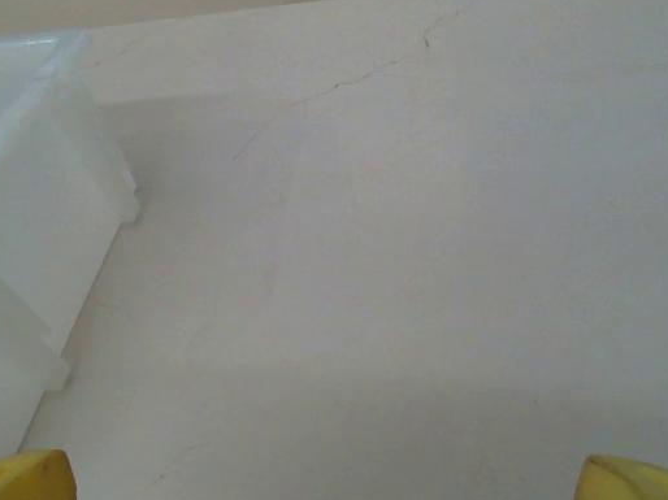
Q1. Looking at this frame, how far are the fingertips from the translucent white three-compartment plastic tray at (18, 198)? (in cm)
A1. Straight-line range from the fingertips to the translucent white three-compartment plastic tray at (18, 198): 14.9 cm.

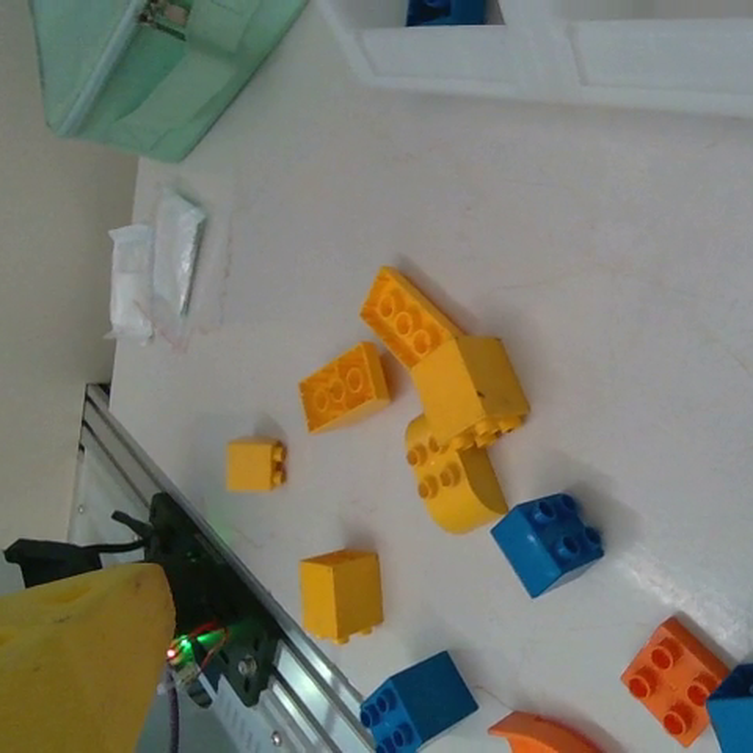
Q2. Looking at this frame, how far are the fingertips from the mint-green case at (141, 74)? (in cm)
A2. Straight-line range from the fingertips to the mint-green case at (141, 74): 43.1 cm.

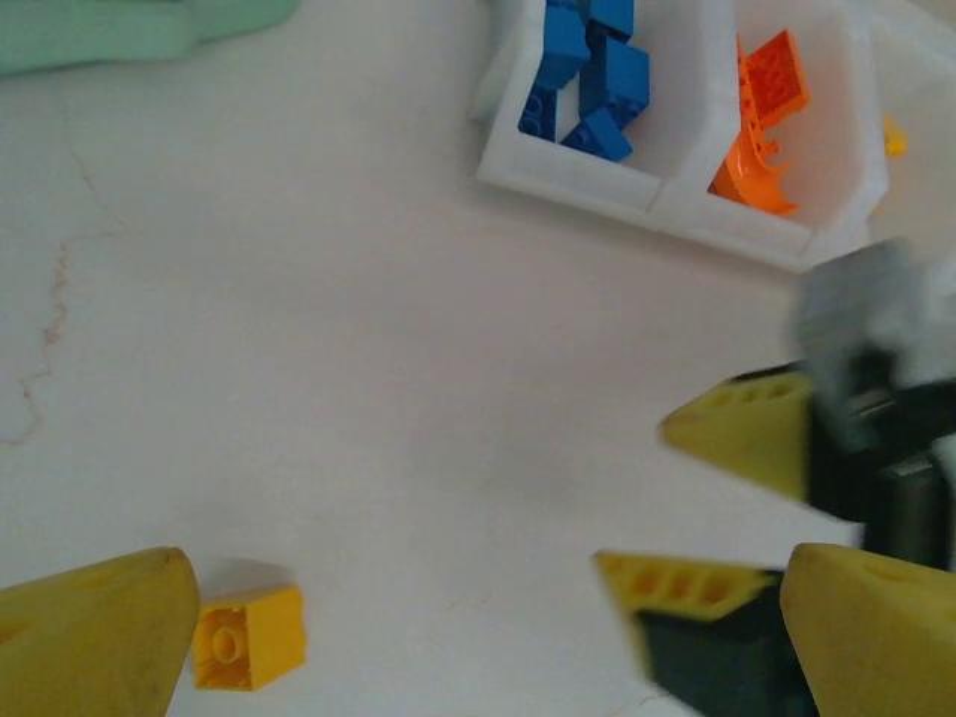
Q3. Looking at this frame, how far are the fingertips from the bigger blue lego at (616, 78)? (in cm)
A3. Straight-line range from the fingertips to the bigger blue lego at (616, 78): 33.9 cm.

